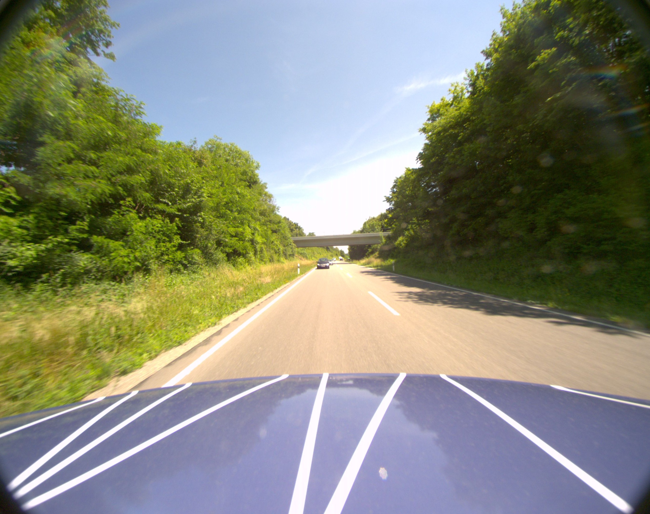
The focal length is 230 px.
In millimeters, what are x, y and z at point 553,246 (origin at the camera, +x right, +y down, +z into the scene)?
(10360, -603, 10421)

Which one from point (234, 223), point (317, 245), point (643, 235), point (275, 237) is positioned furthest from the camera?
point (317, 245)

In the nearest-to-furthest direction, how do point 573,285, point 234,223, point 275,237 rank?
1. point 573,285
2. point 234,223
3. point 275,237

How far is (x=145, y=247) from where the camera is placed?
9671 mm

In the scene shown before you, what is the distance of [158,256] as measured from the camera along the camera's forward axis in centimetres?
980

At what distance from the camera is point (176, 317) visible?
19.7 ft

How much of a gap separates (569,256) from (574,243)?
83cm

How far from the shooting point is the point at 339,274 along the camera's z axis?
21.5 metres

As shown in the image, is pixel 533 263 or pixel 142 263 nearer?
pixel 142 263

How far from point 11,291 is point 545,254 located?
1918cm

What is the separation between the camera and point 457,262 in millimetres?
18707

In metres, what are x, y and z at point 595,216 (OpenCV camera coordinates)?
(10.16, -1.61, 8.63)

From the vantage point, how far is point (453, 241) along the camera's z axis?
67.0ft

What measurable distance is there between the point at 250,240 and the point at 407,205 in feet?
73.0

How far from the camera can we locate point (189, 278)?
11137 mm

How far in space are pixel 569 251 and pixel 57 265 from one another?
18450mm

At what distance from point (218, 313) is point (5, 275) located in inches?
179

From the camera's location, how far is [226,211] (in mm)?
18889

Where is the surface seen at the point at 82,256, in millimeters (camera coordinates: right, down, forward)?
(-8077, -88, 7573)

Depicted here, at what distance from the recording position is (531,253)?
12.1 meters

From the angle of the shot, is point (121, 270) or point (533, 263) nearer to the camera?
point (121, 270)

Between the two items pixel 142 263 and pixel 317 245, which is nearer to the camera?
pixel 142 263

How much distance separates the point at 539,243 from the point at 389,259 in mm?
26774
